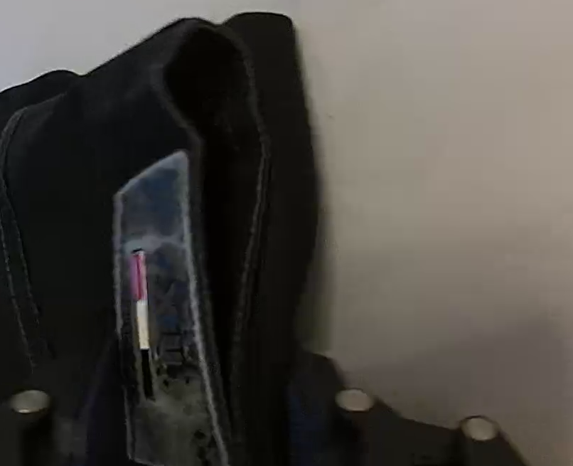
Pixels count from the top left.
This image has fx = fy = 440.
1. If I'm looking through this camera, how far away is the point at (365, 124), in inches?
5 in
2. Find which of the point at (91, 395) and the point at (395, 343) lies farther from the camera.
the point at (395, 343)
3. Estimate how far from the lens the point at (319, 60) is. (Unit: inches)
5 in
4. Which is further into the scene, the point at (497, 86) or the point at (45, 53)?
the point at (45, 53)
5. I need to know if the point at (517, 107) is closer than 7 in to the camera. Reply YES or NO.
YES
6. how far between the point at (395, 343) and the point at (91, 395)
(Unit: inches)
3 in
